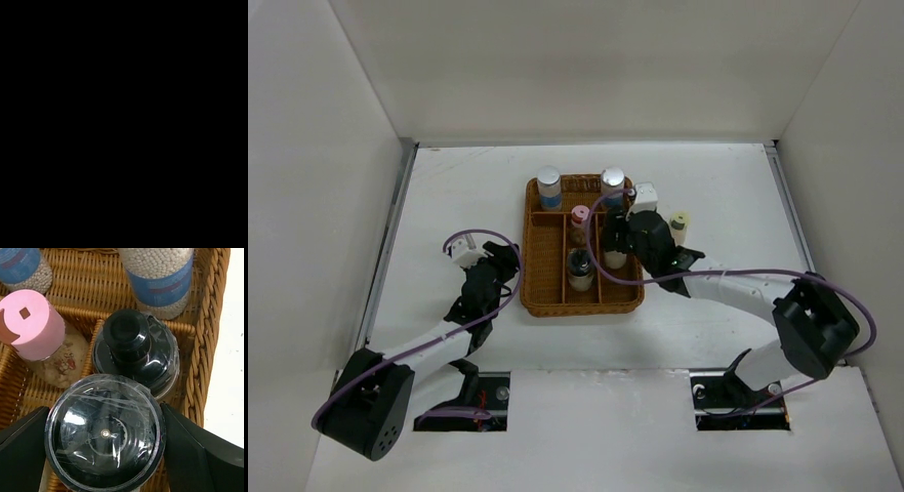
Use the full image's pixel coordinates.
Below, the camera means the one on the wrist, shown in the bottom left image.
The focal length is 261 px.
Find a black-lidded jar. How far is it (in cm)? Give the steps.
Position in the image: (106, 444)
Edge pixels: (44, 436), (165, 436)
Size in the image = 165 - 44 = 121 px
Physical size ≈ 5.8 cm
Distance from the camera = focal length * physical size / size in the image = 261 * 5.8 / 121 = 12.5 cm
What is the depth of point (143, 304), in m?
0.255
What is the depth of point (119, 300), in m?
0.304
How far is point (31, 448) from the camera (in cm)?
11.2
